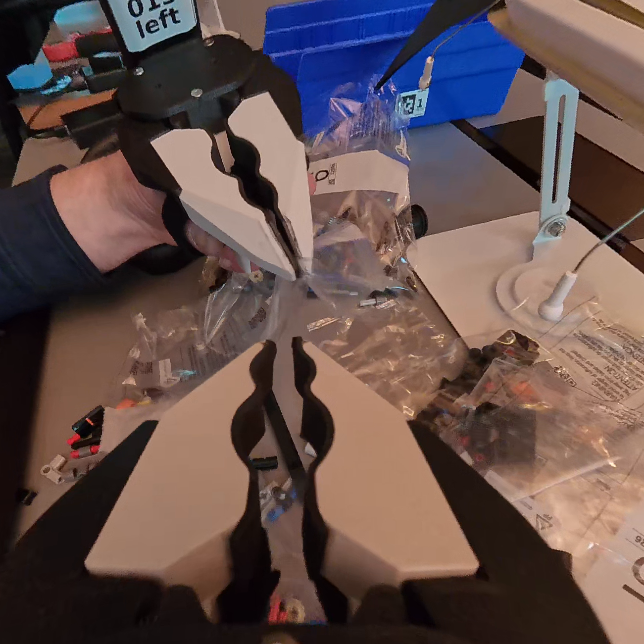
Input: Report the depth value at point <311, 32>.
Output: ~65 centimeters
Input: Report the depth value at point <519, 516>.
Output: ~7 centimeters
Input: Report the depth value at point <40, 149>.
Output: ~59 centimeters
Input: Report the depth value at point <407, 228>.
Output: ~37 centimeters
